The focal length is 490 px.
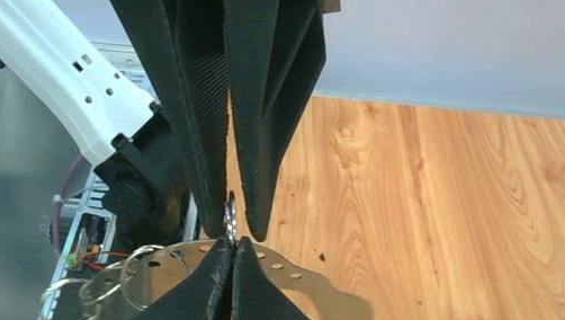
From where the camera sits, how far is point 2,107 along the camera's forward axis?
1.946 ft

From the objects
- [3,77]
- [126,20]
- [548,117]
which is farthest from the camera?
[548,117]

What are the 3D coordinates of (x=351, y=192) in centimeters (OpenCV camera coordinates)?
(8.0, 3.8, 57.0)

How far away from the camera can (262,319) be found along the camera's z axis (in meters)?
0.083

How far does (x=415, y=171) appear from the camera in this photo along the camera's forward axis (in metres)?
0.602

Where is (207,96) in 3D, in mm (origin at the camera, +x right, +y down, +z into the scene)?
(-23, -19, 150)

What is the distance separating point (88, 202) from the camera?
1.688 feet

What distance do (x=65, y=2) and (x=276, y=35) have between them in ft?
1.991

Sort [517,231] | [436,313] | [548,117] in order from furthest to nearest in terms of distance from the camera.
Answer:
[548,117] > [517,231] > [436,313]

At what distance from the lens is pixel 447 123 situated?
0.669 meters

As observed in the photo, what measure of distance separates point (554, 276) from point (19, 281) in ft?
1.791

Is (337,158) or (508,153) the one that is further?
(508,153)

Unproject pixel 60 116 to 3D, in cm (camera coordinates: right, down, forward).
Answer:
(-17.8, -3.5, 37.8)

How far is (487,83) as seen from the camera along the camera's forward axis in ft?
2.403

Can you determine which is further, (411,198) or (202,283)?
(411,198)

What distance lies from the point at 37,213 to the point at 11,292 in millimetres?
92

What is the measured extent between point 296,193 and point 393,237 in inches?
4.62

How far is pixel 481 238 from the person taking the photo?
0.546 m

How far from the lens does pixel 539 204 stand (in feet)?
1.932

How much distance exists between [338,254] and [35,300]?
0.302 metres

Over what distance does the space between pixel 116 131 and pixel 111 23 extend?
35.5 centimetres

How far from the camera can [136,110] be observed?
392 mm

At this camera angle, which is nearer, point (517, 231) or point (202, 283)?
point (202, 283)
